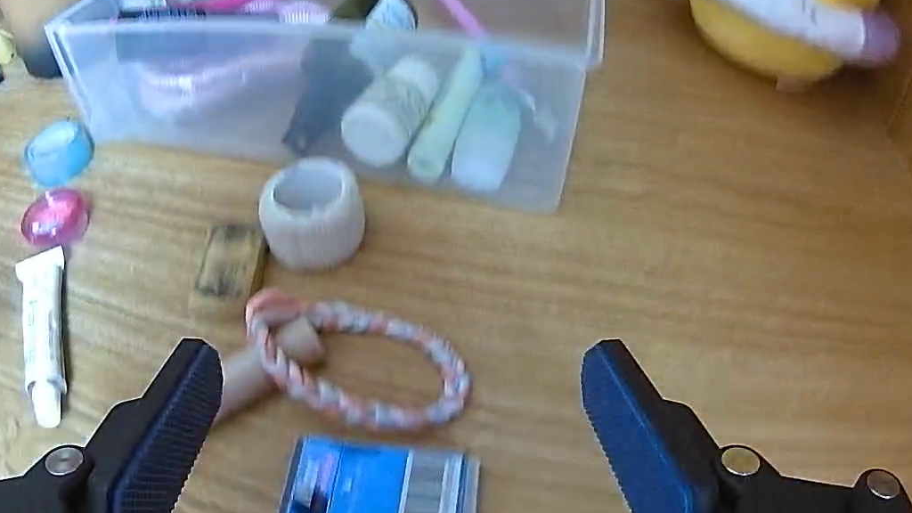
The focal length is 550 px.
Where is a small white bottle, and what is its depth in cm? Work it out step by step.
Pixel: (376, 128)
Edges: (363, 93), (419, 126)
Apparent size = √((419 - 363)² + (126 - 93)²) = 65 px
True size ≈ 2.4 cm
Depth = focal length × true size / apparent size = 550 × 2.4 / 65 = 20.3 cm
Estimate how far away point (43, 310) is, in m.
0.181
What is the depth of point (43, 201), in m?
0.229
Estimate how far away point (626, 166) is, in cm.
23.4
